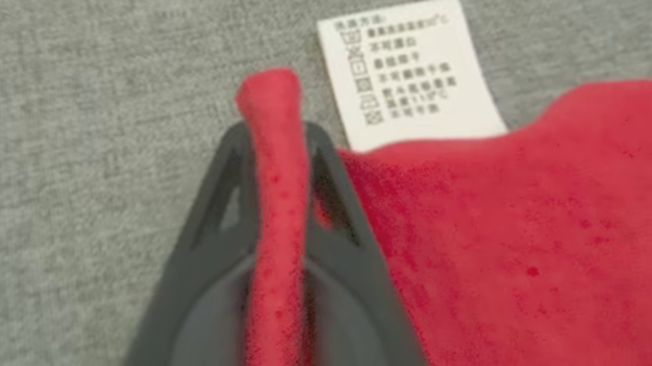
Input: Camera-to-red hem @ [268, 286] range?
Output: Approximately 7.5 centimeters
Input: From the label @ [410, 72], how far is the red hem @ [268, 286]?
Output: Approximately 5.3 centimeters
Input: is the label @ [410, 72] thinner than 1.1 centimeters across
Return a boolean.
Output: False
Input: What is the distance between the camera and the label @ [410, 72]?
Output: Approximately 11.4 centimeters
